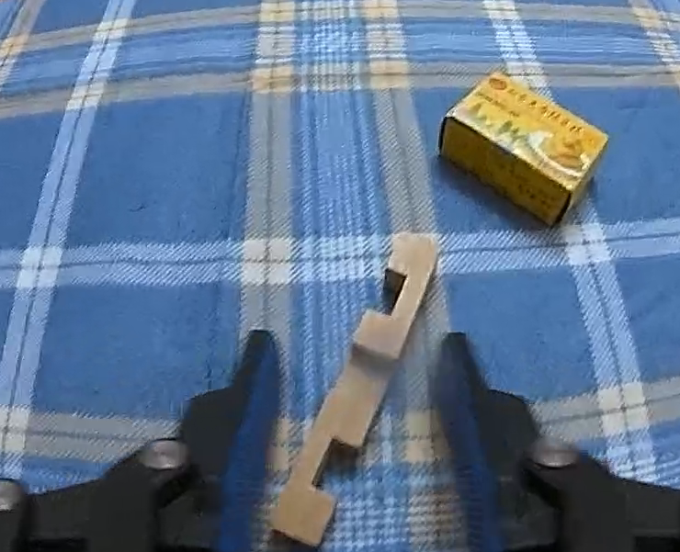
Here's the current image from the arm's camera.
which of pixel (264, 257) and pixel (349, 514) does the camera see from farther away pixel (264, 257)
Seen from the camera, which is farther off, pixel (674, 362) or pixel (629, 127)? pixel (629, 127)
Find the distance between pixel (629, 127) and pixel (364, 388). 12.2 centimeters
